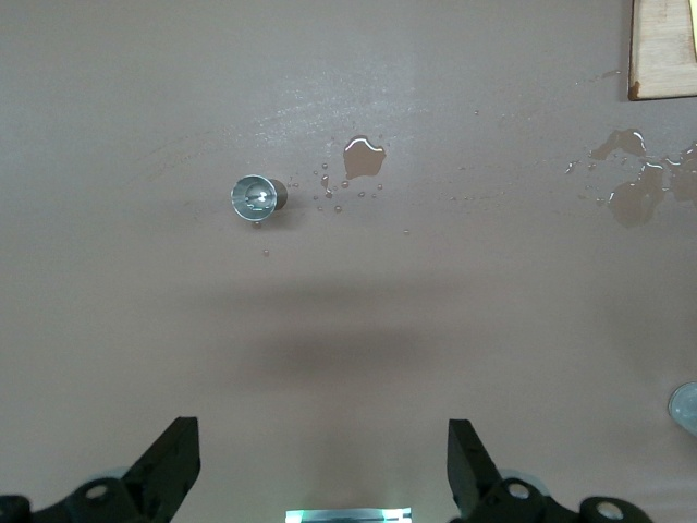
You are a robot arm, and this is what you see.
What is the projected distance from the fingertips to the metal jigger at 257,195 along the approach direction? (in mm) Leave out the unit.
296

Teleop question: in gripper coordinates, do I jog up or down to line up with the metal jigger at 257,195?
up

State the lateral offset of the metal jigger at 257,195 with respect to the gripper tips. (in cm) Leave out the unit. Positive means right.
-9.1

